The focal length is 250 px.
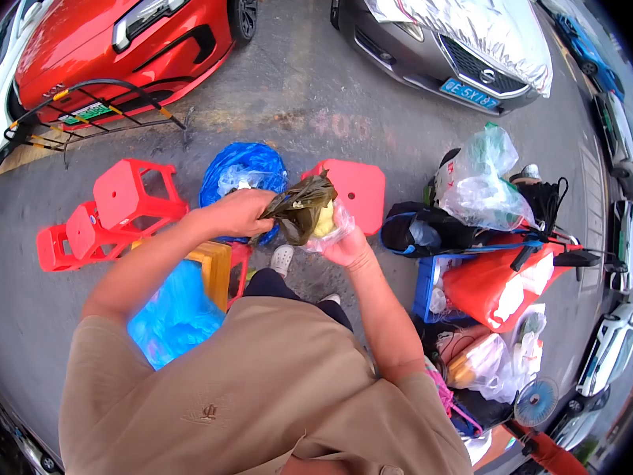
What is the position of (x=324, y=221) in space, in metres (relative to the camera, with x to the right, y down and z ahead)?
(0.013, -0.027, 0.420)

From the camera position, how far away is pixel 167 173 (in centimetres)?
126.9

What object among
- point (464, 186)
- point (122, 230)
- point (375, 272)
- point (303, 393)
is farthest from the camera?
point (122, 230)

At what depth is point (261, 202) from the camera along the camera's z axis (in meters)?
0.40

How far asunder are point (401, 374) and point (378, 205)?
75.8 cm

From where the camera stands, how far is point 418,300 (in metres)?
1.24

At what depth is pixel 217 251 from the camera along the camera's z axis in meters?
0.78

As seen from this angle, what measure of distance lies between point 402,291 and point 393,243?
65.4cm

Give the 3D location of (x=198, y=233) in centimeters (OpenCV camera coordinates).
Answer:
(-18.4, -0.7, 35.2)

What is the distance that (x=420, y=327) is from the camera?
1.22 m

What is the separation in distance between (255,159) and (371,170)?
66.1 cm

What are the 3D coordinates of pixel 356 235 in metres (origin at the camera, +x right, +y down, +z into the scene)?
(0.074, -0.004, 0.453)

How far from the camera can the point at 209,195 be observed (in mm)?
1270

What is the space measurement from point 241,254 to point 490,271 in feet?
3.98

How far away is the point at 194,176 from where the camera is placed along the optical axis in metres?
1.38

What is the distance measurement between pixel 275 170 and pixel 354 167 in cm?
50.0

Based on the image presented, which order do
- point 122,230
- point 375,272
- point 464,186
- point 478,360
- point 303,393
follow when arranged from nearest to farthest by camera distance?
point 303,393, point 375,272, point 464,186, point 478,360, point 122,230

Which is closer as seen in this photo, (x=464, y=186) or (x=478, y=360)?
(x=464, y=186)

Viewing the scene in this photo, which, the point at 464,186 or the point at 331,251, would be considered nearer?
the point at 331,251

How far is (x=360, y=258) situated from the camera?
484 millimetres

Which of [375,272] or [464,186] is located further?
[464,186]

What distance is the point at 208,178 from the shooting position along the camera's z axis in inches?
48.83

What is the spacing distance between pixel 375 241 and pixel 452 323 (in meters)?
0.69
